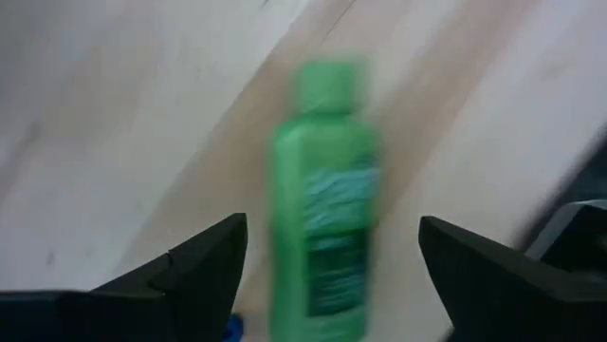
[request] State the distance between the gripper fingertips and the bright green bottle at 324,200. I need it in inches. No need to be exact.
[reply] roughly 1 inch
